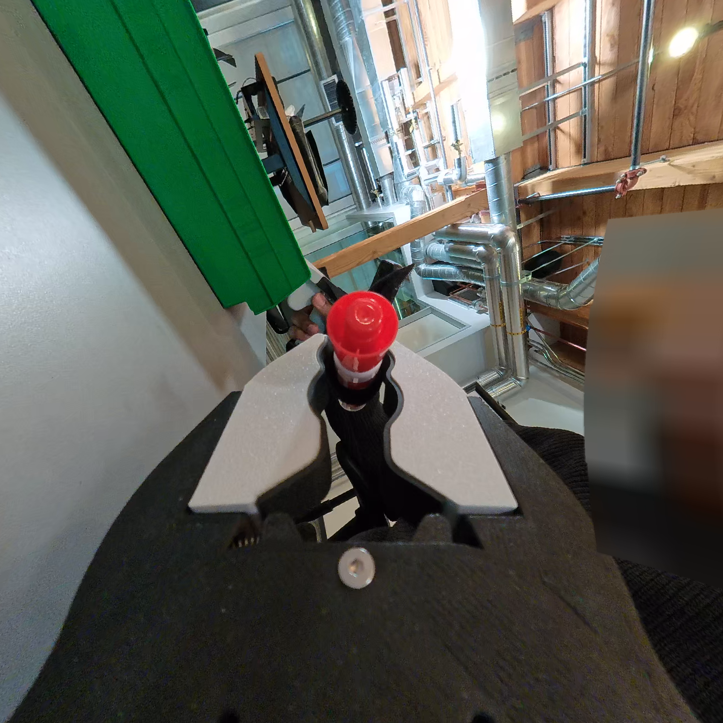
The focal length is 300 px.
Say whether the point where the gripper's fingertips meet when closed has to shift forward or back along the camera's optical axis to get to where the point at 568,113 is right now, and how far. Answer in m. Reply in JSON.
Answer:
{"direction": "forward", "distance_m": 2.427}

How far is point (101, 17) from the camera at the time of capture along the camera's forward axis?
0.223 meters

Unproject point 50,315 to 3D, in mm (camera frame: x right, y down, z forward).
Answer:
(-112, -17, 109)

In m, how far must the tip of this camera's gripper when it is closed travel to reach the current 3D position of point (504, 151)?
3.032

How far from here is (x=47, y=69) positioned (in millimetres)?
194

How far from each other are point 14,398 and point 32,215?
0.087 metres

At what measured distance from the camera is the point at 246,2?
489.2 cm

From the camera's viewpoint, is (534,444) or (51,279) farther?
(534,444)

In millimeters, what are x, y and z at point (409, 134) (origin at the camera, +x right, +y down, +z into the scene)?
(688, -3271, 4381)

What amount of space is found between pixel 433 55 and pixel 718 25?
2907mm

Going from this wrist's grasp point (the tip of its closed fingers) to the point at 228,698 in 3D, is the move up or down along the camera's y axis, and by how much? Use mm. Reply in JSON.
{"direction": "down", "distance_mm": 51}

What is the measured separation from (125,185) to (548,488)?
1.034ft

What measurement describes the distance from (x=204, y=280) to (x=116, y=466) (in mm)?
250

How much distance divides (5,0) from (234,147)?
5.35 inches

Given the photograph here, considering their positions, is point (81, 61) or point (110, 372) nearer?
point (110, 372)

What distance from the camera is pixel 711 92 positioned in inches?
70.56

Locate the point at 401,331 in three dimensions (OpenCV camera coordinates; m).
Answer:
(0.563, -0.425, 4.255)

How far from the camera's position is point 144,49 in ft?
0.767

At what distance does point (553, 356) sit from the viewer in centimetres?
319.8

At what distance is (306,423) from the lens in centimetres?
8.3

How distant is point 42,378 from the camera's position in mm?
95

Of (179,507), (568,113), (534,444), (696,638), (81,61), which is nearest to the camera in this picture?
(179,507)

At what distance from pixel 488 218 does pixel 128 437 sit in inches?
149.35

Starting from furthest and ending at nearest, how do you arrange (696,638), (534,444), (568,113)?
(568,113)
(534,444)
(696,638)

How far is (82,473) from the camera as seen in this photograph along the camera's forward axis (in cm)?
9.4

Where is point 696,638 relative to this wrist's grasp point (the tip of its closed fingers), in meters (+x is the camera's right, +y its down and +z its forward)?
(0.207, 0.179, 0.041)

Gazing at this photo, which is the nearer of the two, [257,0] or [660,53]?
[660,53]
